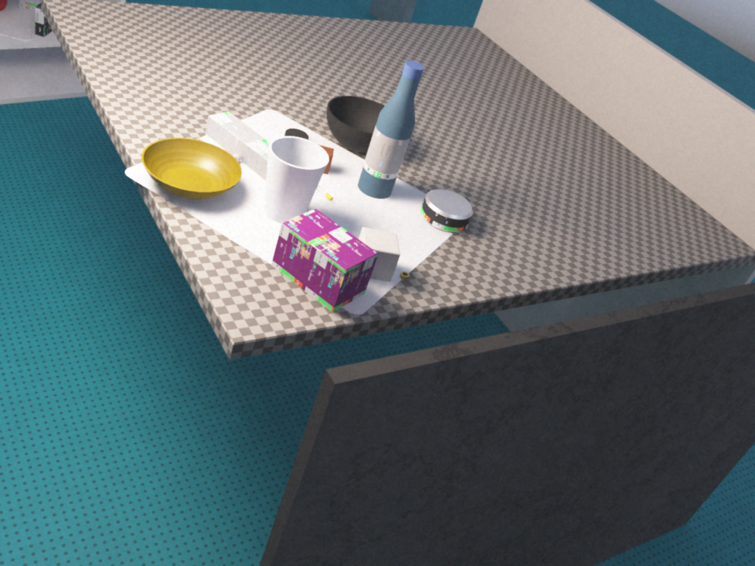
The picture puts the cube at <384, 250> at a depth of 115 centimetres.
Along the camera's viewing axis, the bowl at <191, 167> is 127 centimetres out.
Measured from the camera, the spot at pixel <360, 175> is 136 centimetres away.
The scene depth at the spot at pixel <352, 256> is 108 centimetres.
